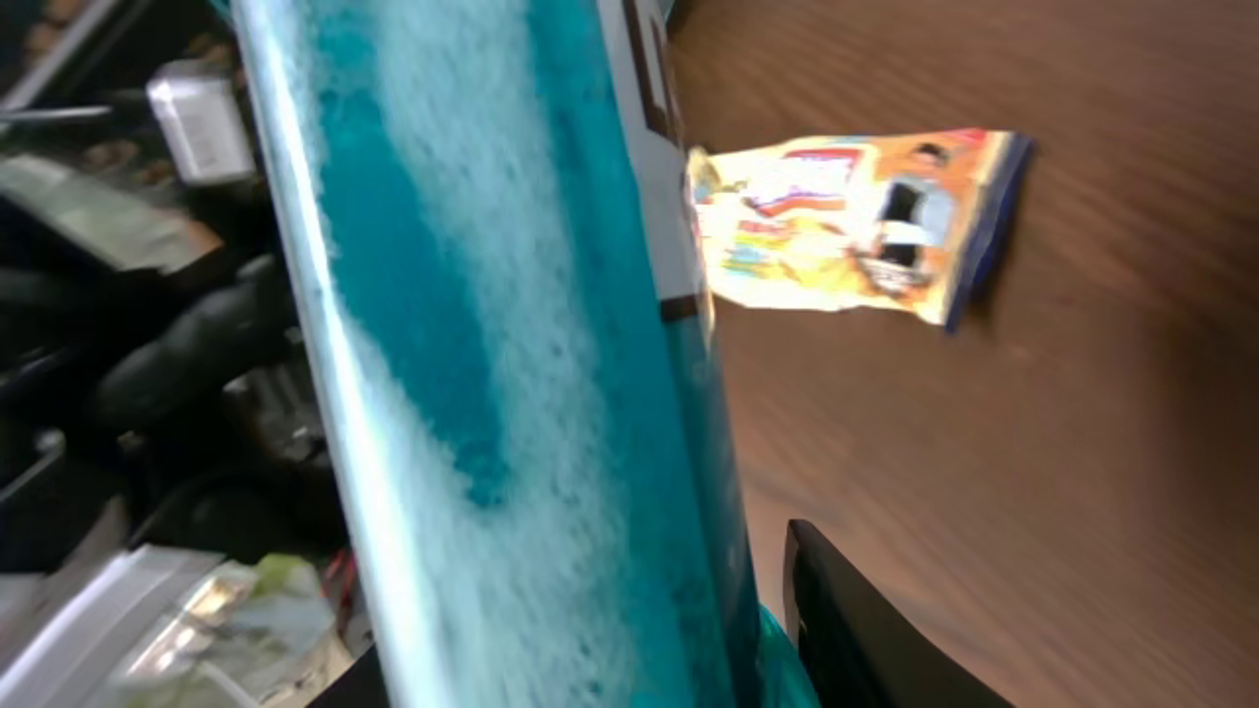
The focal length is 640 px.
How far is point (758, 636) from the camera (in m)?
0.074
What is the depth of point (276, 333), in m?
0.287
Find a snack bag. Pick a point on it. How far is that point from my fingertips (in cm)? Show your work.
Where the fingertips would meet: at (622, 585), depth ~ 9.5 cm
Snack bag: at (850, 223), depth ~ 34.1 cm
Forward = object depth - fingertip depth = 34.1 - 9.5 = 24.6 cm
Right of the fingertips ~ 12.2 cm
Down from the fingertips ~ -10.3 cm
Straight-line distance = sqrt(forward**2 + right**2 + down**2) = sqrt(24.6**2 + 12.2**2 + (-10.3)**2) = 29.3 cm
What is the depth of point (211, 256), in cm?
28.1
